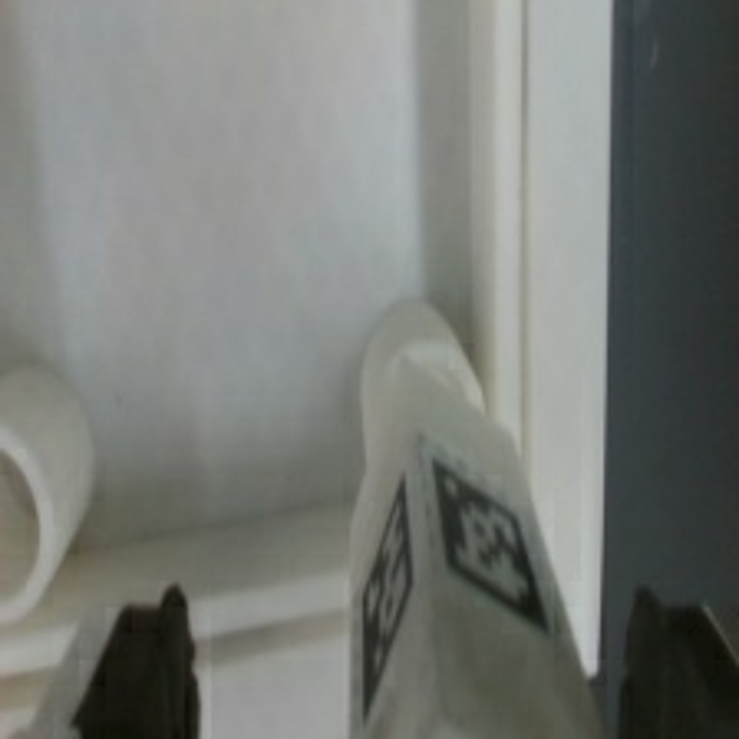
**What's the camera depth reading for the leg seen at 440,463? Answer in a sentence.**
In camera coordinates, the leg seen at 440,463 has a depth of 103mm.

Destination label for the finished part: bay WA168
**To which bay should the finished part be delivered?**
The finished part should be delivered to bay WA168.

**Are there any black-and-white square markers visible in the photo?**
Yes, black-and-white square markers are visible.

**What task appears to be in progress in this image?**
Assembling a piece of furniture

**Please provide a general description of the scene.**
A white part bearing black-and-white square markers extends from the bottom of the view towards a rounded fitting on a white panel with a raised rim. A hollow, round white fitting is partly visible at the left, and a dark surface lies along the right. Dark gripper fingertips appear at the lower left and lower right.

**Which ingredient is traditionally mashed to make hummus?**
Chickpeas

